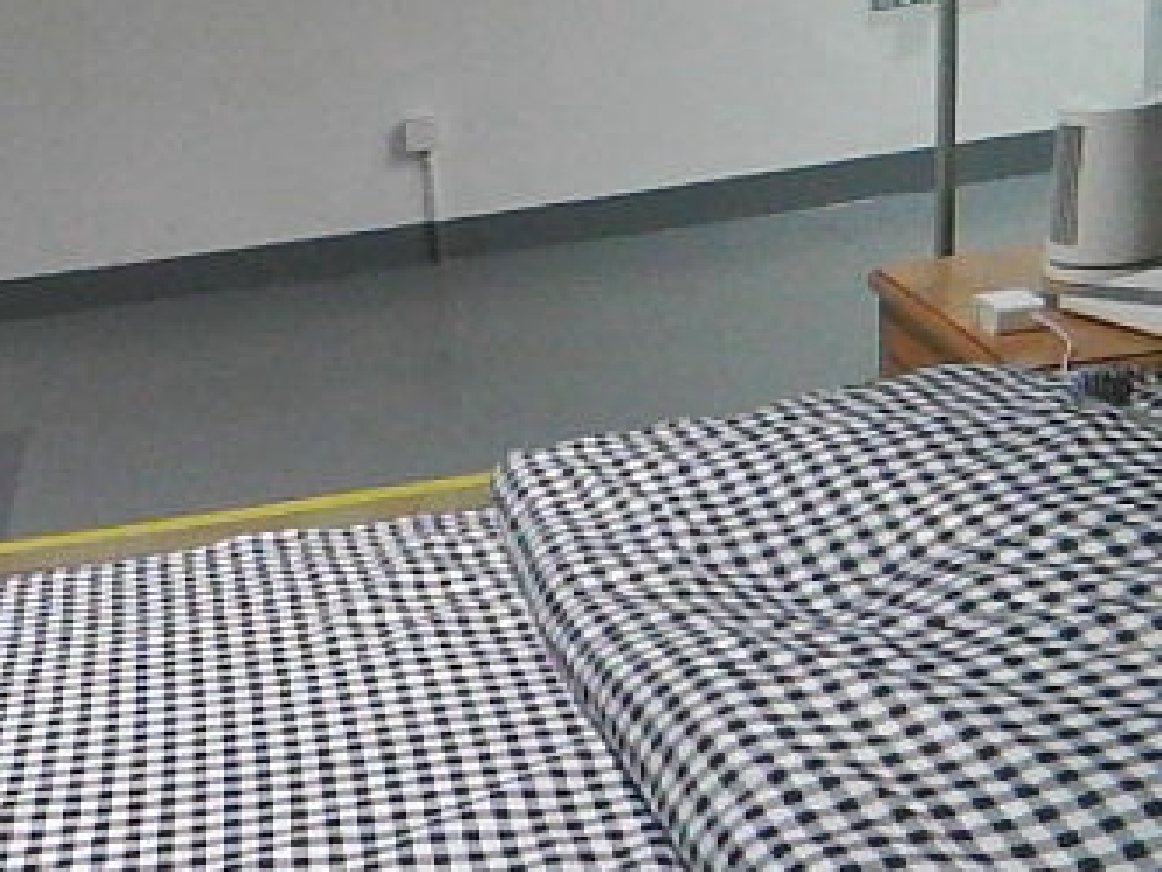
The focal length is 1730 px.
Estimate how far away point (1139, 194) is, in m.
1.889
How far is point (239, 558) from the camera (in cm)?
148.5
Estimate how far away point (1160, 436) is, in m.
1.250
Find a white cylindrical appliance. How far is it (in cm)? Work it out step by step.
Position in the image: (1107, 183)
Opposite edges: (1107, 106), (1107, 271)
Apparent span = 271 - 106 = 165 px
True span ≈ 17.3 cm
Depth = focal length * true span / apparent span = 1730 * 17.3 / 165 = 181.4 cm
